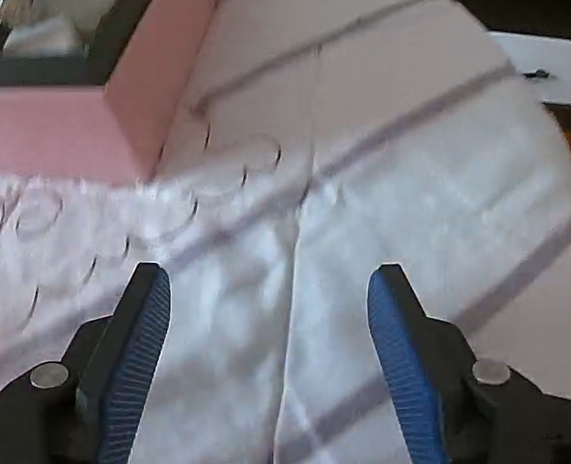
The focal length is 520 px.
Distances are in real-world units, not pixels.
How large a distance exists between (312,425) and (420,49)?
153 mm

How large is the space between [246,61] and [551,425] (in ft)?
0.58

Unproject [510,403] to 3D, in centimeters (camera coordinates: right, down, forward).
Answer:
(3.5, 2.8, 7.3)

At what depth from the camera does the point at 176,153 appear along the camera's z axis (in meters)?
0.18

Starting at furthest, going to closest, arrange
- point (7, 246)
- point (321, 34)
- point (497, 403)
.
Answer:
1. point (321, 34)
2. point (7, 246)
3. point (497, 403)

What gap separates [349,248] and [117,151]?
0.08 m

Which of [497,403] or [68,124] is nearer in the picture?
[497,403]

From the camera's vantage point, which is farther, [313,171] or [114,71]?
[313,171]

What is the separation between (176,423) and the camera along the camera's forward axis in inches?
5.02

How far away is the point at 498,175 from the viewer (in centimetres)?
16.3

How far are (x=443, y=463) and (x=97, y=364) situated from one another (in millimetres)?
58

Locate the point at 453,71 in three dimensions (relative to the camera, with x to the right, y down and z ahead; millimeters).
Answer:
(68, -62, 191)

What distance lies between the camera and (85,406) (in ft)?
0.24

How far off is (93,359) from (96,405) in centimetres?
1.2

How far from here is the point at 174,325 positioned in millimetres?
143

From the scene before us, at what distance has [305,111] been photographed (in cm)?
18.5

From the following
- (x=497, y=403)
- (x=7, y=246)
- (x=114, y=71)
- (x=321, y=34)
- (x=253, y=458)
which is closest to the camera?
(x=497, y=403)

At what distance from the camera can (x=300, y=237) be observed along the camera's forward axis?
0.512 feet

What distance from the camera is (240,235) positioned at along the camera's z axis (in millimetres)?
158

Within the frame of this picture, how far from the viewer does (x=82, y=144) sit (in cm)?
15.8

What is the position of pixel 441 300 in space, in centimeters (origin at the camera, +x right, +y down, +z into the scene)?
(4.4, 2.0, 14.1)

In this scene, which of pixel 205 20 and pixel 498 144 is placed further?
pixel 205 20

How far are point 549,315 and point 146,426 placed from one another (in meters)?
0.12
